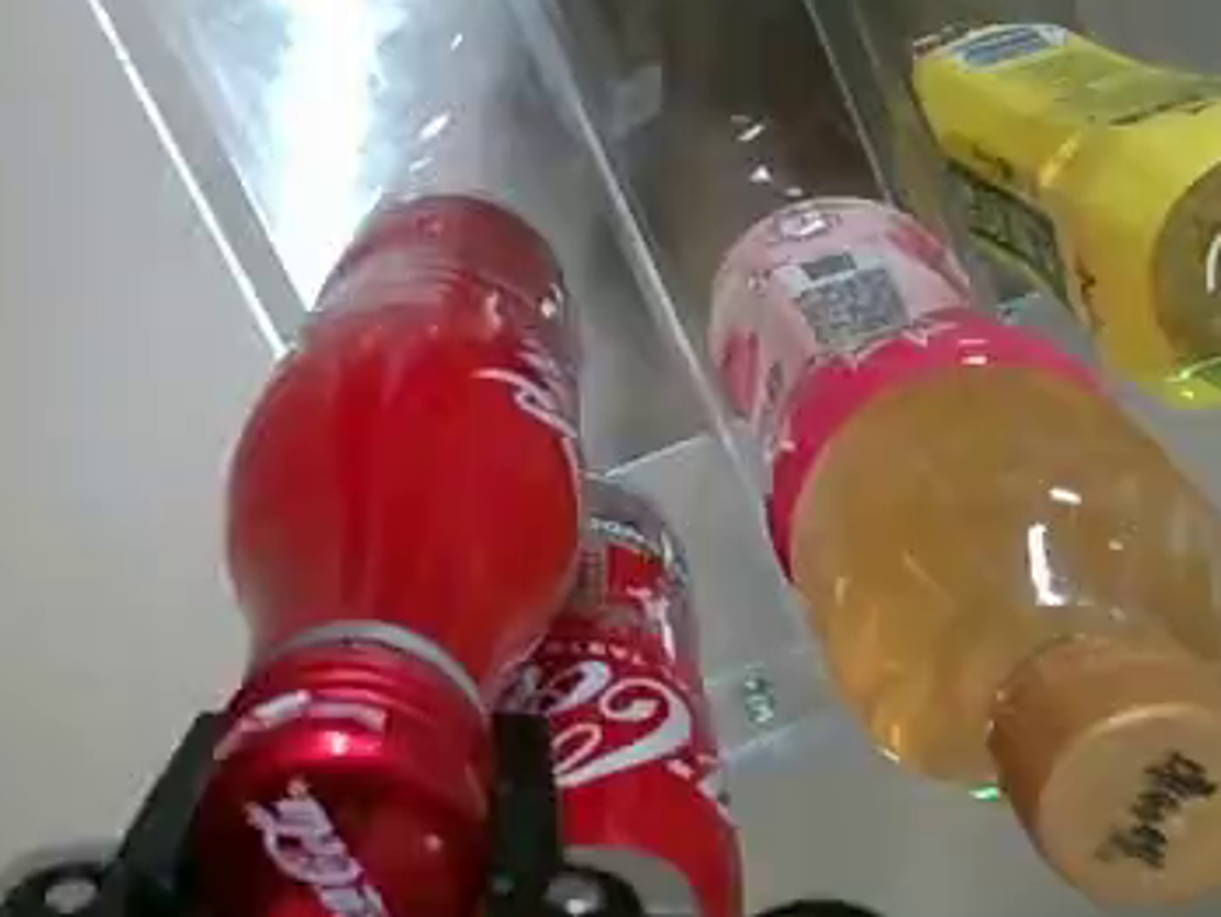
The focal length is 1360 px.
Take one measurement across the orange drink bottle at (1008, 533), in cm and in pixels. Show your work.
Actual span: about 6.8 cm
Endpoints: (843, 699), (1128, 414)
Span in the image = sqrt((1128 - 843)^2 + (699 - 414)^2) = 403 px
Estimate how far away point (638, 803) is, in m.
0.20
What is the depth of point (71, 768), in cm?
52.5
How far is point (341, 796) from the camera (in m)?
0.12
